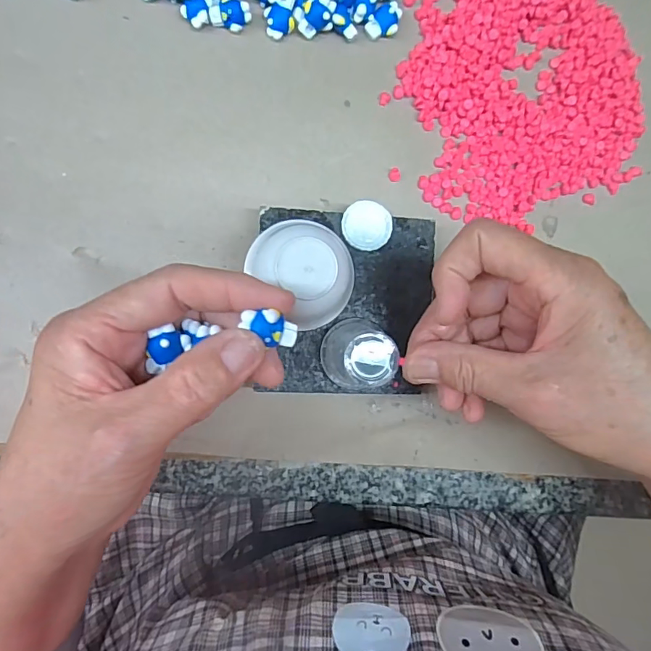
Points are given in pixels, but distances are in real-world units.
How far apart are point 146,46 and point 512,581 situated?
34.9cm

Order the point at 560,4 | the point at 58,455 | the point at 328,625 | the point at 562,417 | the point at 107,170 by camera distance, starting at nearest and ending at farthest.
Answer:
the point at 58,455 → the point at 562,417 → the point at 328,625 → the point at 107,170 → the point at 560,4

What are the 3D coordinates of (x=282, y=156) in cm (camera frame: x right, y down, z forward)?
(-2.4, -9.6, 26.6)

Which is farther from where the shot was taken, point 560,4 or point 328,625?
point 560,4

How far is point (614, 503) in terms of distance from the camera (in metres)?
0.31

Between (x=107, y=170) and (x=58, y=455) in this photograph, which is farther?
(x=107, y=170)

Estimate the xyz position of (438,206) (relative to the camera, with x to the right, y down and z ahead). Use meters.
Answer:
(0.068, -0.071, 0.280)

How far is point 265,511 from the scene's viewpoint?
1.035 feet

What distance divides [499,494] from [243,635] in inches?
6.99

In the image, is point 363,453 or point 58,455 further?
point 363,453

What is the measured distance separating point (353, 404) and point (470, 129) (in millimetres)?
178

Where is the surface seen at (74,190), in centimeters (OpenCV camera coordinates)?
(-13.4, -7.2, 25.0)

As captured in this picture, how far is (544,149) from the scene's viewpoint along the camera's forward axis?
285 mm

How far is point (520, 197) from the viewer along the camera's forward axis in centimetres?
28.3

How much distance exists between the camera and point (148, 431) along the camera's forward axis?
0.15 m

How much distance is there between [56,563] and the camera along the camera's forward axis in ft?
0.55

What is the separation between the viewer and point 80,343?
15.7cm

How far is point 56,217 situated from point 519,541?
38.5cm

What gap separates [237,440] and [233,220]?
0.12 metres

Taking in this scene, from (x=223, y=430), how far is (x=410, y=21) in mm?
263

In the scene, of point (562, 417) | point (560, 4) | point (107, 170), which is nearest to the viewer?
point (562, 417)

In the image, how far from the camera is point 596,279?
172 millimetres

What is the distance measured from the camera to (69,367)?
0.16 meters
